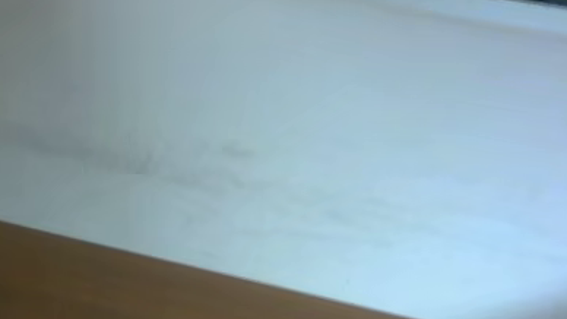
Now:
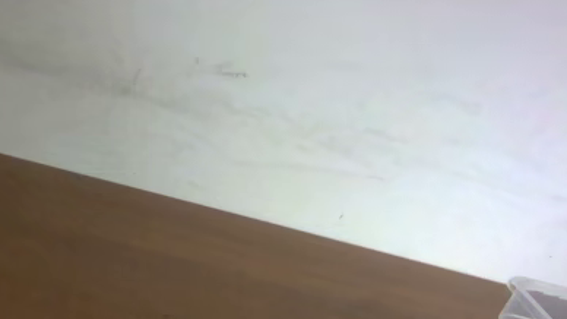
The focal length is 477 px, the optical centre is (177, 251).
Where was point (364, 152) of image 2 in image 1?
[366, 222]
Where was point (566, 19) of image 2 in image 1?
[546, 101]
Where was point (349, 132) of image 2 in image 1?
[351, 203]
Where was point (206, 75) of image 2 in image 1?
[215, 155]
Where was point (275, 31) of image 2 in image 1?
[277, 115]
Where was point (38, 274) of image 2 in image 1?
out of view
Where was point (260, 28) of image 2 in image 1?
[263, 113]
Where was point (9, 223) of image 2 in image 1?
[34, 298]
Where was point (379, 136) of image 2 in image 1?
[379, 207]
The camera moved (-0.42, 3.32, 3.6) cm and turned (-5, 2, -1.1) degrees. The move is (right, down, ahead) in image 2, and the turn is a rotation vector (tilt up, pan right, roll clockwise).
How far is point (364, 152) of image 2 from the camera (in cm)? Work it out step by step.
Match in image 1: (366, 222)
Lens distortion: small
Corrected for the turn = (366, 222) rotated by (5, -2, 1.1) degrees = (349, 184)
Parallax in y = 184 - 152 = 32 px
Pixels from centre = 184 - 251 = -67 px
Depth = (focal length × move down - pixels from centre × move ahead) / parallax = (477 × 3.32 - (-67) × 3.6) / 32 = (1583.64 - (-241.2)) / 32 = 1824.84 / 32 = 57.0 cm
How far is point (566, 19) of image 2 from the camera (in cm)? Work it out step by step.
Match in image 1: (546, 101)
Lens distortion: small
Corrected for the turn = (546, 101) rotated by (5, -2, 1.1) degrees = (534, 66)
Parallax in y = 66 - 19 = 47 px
Pixels from centre = 66 - 251 = -185 px
Depth = (focal length × move down - pixels from centre × move ahead) / parallax = (477 × 3.32 - (-185) × 3.6) / 47 = (1583.64 - (-666)) / 47 = 2249.64 / 47 = 47.9 cm
